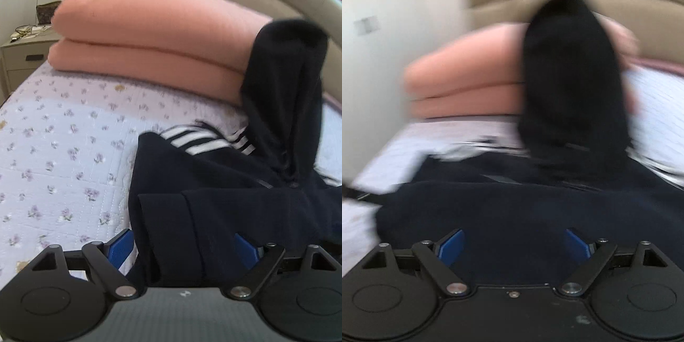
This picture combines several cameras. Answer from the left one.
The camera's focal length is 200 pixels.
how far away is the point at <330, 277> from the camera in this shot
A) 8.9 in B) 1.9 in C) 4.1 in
B
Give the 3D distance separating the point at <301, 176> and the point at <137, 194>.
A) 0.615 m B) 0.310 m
B
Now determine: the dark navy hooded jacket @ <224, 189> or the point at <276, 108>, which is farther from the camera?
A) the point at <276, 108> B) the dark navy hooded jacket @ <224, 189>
A
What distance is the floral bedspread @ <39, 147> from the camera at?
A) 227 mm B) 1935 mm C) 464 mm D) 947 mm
A
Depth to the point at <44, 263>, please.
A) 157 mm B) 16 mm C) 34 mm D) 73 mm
D
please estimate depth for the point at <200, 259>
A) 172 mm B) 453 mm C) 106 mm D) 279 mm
A
